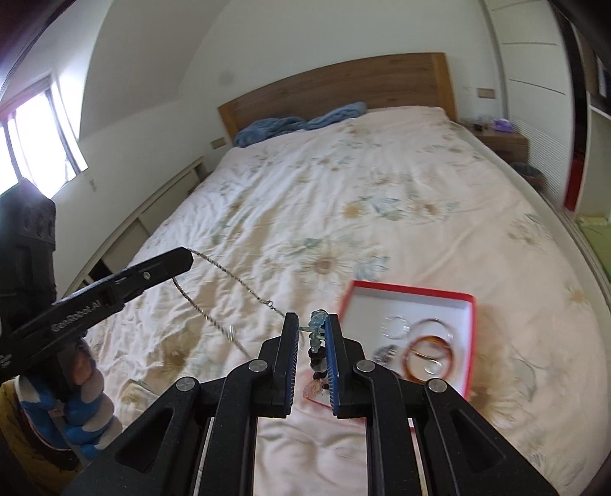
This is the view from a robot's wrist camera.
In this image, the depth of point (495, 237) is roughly 36.7 centimetres.
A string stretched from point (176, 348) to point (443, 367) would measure 50.2 centimetres.
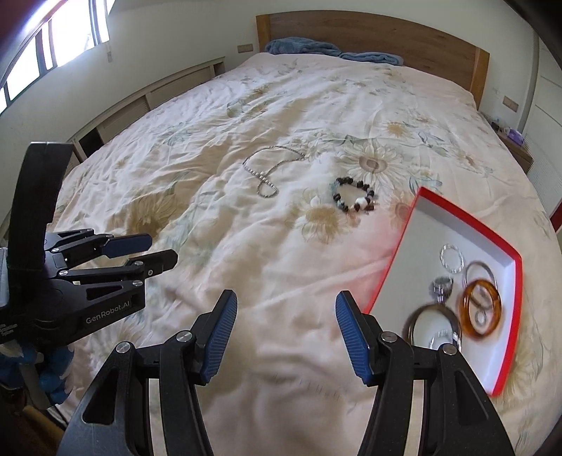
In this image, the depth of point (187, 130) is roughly 45.4 centimetres.
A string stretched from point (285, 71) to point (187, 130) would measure 79.7 centimetres.
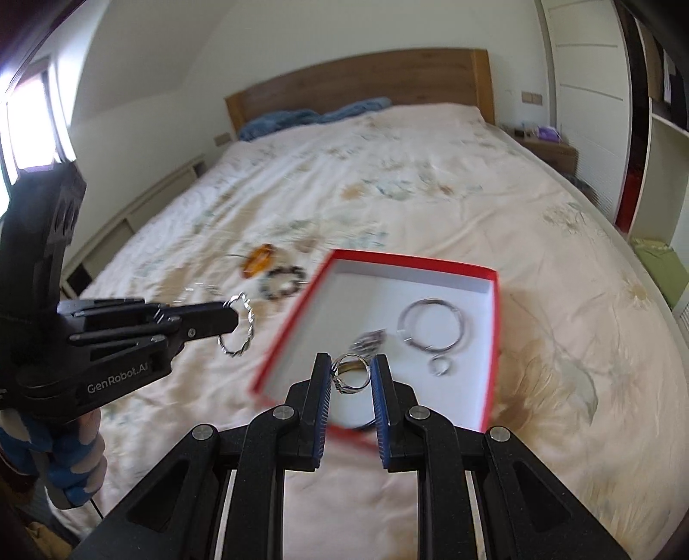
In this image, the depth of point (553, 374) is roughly 19.0 centimetres.
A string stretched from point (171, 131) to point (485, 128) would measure 217.8 centimetres.
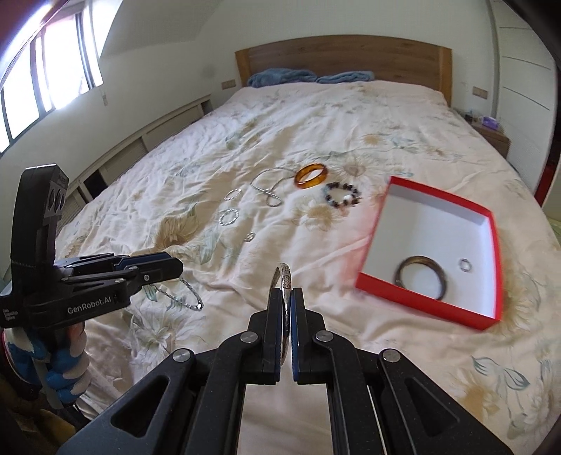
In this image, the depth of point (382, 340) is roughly 20.0 centimetres.
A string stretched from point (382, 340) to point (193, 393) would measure 20.7 centimetres.
